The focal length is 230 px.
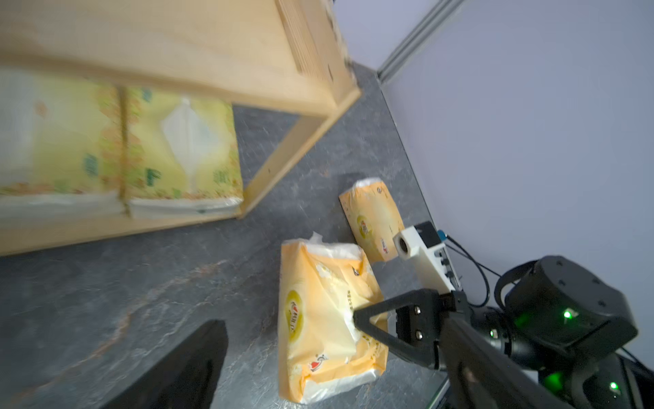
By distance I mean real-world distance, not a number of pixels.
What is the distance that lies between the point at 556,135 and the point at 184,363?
27.04 inches

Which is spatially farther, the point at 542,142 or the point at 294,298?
the point at 542,142

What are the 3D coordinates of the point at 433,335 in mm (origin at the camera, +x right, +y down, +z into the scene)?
(92, 111, 203)

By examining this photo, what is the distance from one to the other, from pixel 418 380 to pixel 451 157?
1.634 feet

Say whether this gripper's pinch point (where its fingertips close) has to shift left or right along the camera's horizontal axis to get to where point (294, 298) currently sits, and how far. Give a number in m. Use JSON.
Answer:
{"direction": "left", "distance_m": 0.032}

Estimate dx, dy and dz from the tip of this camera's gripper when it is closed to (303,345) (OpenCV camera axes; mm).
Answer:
(-22, 62, 97)

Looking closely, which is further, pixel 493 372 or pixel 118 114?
pixel 118 114

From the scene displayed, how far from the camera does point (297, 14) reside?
0.146 m

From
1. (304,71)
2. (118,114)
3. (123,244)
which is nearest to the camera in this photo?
(304,71)

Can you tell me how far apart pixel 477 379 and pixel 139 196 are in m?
0.243

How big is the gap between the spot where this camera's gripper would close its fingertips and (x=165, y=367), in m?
0.056

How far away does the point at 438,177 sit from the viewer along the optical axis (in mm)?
658

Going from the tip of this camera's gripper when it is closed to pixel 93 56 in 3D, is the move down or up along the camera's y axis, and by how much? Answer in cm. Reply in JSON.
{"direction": "up", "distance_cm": 9.4}

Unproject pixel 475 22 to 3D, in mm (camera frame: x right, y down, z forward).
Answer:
(362, -415, 567)

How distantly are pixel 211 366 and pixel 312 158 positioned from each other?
0.360 m

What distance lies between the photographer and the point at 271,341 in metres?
0.275

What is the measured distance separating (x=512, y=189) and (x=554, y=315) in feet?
1.502

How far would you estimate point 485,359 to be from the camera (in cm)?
7.0

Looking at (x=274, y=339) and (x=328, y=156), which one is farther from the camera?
(x=328, y=156)

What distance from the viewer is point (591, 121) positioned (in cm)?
44.6

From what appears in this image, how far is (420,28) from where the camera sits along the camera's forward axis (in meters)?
0.647

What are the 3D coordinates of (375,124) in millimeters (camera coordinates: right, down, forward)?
(120, -185, 593)

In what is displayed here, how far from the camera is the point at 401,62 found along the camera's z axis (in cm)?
70.6

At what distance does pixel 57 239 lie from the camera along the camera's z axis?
0.184m

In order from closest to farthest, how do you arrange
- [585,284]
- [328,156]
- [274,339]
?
[585,284] < [274,339] < [328,156]

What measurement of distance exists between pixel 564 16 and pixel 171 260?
31.05 inches

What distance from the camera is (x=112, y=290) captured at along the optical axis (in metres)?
0.210
